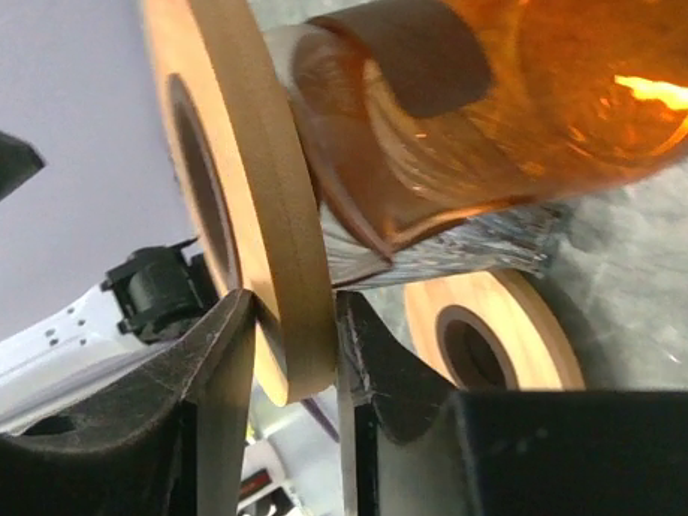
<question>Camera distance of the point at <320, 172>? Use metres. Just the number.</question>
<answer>0.14</answer>
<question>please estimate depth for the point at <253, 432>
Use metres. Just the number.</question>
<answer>1.13</answer>
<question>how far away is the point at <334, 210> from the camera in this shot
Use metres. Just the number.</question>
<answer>0.14</answer>
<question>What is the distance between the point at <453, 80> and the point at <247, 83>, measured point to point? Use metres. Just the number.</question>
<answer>0.06</answer>
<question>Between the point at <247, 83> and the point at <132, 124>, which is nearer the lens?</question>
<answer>point at <247, 83></answer>
